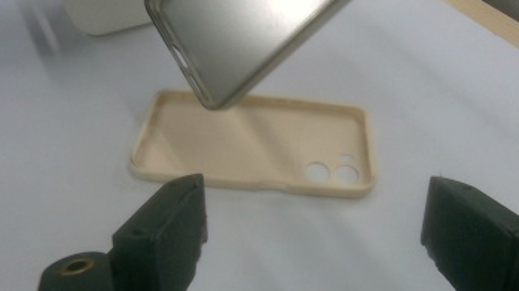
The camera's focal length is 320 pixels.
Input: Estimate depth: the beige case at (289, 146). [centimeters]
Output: Estimated at 24.0 centimeters.
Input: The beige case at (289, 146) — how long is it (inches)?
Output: About 6.6 inches, I think.
